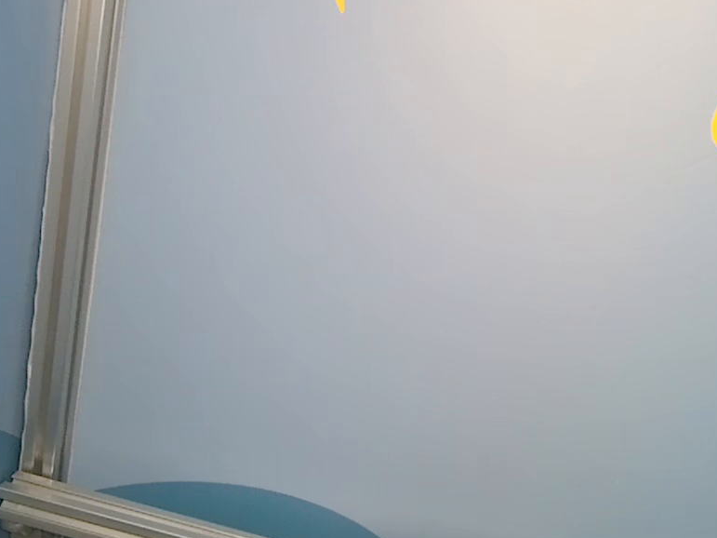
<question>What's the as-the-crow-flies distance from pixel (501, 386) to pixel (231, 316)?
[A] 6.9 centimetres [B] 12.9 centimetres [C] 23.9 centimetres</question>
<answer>[C]</answer>
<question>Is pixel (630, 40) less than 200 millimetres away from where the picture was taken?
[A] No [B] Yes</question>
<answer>[A]</answer>
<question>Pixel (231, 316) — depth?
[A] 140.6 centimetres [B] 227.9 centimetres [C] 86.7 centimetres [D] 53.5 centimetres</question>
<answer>[D]</answer>
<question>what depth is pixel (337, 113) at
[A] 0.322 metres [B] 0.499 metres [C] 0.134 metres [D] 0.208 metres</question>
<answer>[B]</answer>
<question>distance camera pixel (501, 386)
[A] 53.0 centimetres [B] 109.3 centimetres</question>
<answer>[A]</answer>
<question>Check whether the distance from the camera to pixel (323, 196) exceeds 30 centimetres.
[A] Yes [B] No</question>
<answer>[A]</answer>
